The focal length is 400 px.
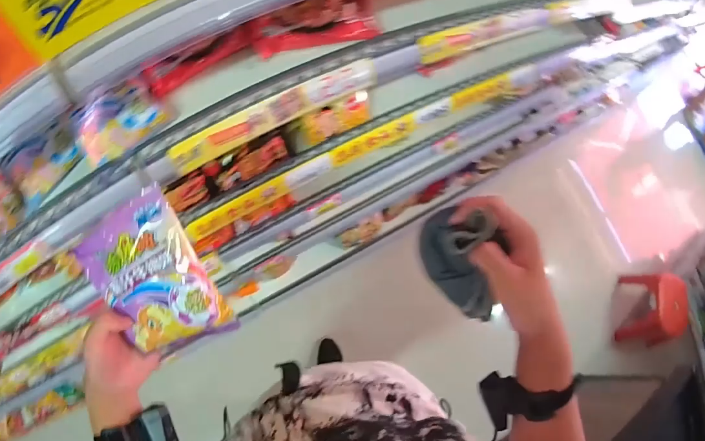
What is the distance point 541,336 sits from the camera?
0.341 metres

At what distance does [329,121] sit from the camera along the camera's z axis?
678 mm

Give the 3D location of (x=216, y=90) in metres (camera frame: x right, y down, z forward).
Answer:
(-0.163, -0.167, 0.456)

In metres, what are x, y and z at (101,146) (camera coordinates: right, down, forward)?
(-0.290, -0.097, 0.396)

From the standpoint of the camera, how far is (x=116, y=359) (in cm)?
36.4

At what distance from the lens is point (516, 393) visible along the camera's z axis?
38.5cm

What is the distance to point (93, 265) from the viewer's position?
1.122ft

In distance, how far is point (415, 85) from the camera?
783mm

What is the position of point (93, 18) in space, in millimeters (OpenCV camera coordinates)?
(-197, -173, 241)

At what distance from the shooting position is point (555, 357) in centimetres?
34.3

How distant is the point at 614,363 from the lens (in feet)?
7.264

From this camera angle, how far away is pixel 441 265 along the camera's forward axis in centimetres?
40.5
